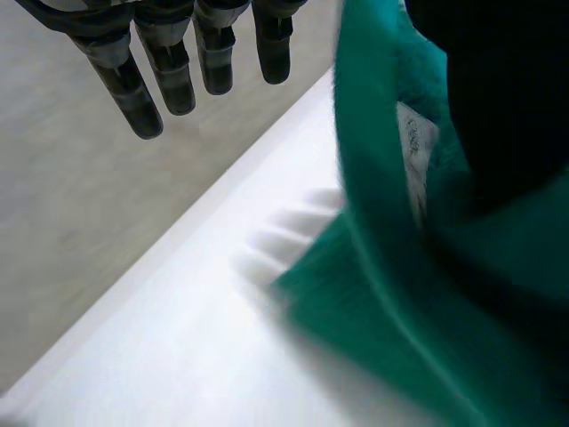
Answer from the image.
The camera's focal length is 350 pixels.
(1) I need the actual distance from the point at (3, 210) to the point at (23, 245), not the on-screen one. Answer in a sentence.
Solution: The distance of the point at (3, 210) from the point at (23, 245) is about 5.5 centimeters.
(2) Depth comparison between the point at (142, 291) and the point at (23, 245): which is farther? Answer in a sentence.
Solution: Comparing how far the point at (142, 291) and the point at (23, 245) are from the camera, the farther is the point at (23, 245).
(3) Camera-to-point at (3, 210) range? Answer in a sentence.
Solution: The point at (3, 210) appears at a camera distance of 48.5 centimeters.
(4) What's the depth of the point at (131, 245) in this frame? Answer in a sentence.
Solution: The camera sees the point at (131, 245) at a depth of 55.9 centimeters.
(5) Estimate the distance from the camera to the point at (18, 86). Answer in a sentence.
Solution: The distance between the lens and the point at (18, 86) is 47.7 centimeters.
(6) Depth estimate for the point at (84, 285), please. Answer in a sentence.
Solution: The distance between the lens and the point at (84, 285) is 53.8 centimeters.
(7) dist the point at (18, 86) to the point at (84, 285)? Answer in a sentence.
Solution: Measured in 3D, the distance from the point at (18, 86) to the point at (84, 285) is 29.7 centimeters.
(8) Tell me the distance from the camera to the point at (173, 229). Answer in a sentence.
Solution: Relative to the camera, the point at (173, 229) sits at a depth of 54.3 centimeters.
